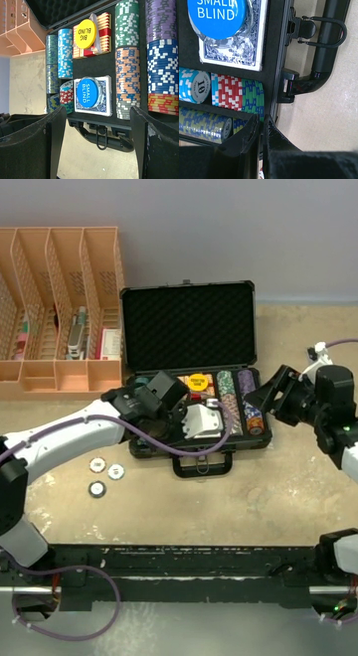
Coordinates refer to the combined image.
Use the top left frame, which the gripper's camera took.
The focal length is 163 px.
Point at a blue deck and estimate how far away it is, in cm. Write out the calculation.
Pixel: (105, 95)
Edges: (92, 77), (93, 114)
Apparent size = √((93 − 92)² + (114 − 77)²) = 37 px
True size ≈ 6.6 cm
Distance from the camera = focal length × true size ÷ apparent size = 163 × 6.6 ÷ 37 = 29.1 cm
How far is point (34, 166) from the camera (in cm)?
7.6
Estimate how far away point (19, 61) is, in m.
0.653
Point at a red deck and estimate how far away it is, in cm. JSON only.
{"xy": [105, 33], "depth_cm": 26.7}
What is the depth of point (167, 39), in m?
0.197
